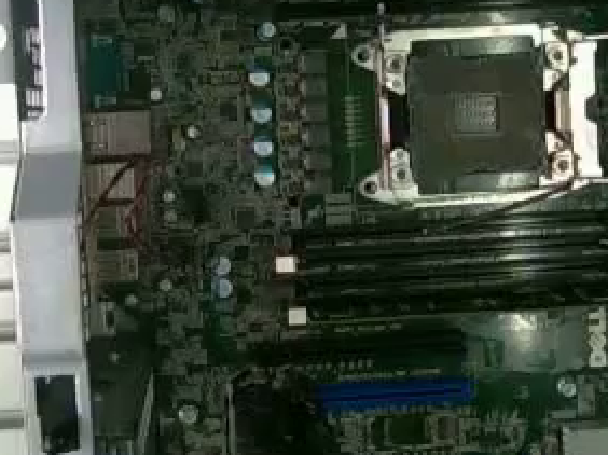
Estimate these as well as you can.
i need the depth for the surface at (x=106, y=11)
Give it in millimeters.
342
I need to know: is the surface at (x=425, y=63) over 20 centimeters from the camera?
Yes.
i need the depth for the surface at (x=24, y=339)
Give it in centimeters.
20.7
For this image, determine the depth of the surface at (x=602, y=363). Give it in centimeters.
38.6
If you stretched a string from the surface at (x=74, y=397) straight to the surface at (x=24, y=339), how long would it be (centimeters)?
1.9
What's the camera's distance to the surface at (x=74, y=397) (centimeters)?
21.2
